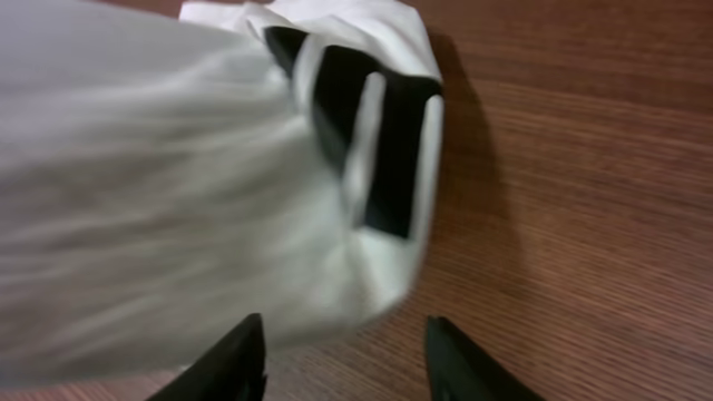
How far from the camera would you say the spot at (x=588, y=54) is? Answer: Around 17.0 centimetres
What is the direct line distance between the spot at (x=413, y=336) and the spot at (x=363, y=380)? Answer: Around 3.7 centimetres
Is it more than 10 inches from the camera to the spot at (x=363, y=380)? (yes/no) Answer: No
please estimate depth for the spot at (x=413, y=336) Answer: Around 18.4 centimetres
